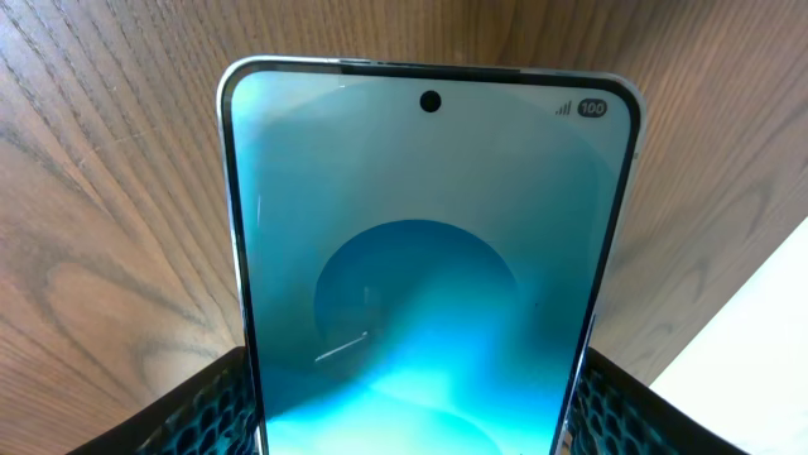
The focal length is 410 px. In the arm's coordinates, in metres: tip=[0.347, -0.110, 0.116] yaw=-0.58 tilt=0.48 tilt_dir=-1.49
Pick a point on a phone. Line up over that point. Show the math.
Phone: at (417, 254)
Spot straight below the gripper: (402, 373)
Error right in the picture ≈ 0.006 m
Error up in the picture ≈ 0.031 m
Picture right, in the arm's axes = (cos(yaw), sin(yaw)) = (cos(-0.58), sin(-0.58)) = (0.836, -0.548)
Picture up, in the arm's axes = (-sin(yaw), cos(yaw)) = (0.548, 0.836)
Move = error right × picture right + error up × picture up = 0.006 × (0.836, -0.548) + 0.031 × (0.548, 0.836) = (0.022, 0.023) m
New position = tip + move = (0.347, -0.110) + (0.022, 0.023) = (0.369, -0.087) m
Length of the move = √(0.022² + 0.023²) = 0.032 m
Lined up before moving (within 0.02 m)? 0.032 ≥ 0.02, so no
